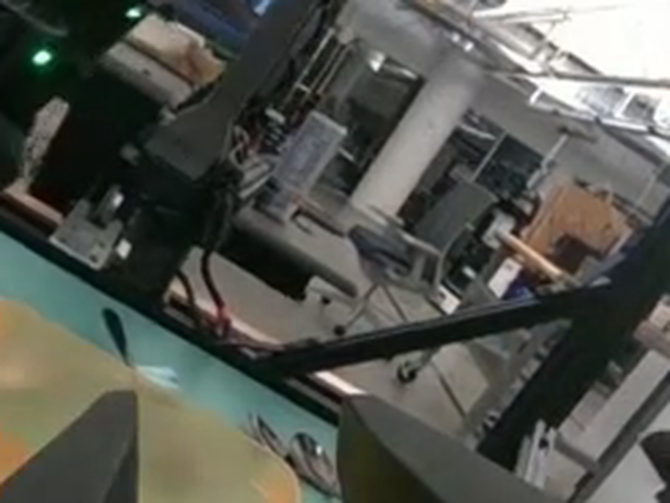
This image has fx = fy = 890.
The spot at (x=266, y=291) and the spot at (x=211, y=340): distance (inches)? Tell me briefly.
8.4 inches or so.
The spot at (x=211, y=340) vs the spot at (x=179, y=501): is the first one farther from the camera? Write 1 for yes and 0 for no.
1
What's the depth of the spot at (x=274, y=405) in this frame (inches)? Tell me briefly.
Around 31.1 inches.
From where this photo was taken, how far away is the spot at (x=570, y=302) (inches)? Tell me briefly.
I'd estimate 31.4 inches.
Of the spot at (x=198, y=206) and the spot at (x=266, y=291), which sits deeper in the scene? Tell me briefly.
That's the spot at (x=266, y=291).
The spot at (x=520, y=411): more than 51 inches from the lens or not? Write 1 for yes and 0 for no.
0
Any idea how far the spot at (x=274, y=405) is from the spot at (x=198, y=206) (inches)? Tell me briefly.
~7.5 inches
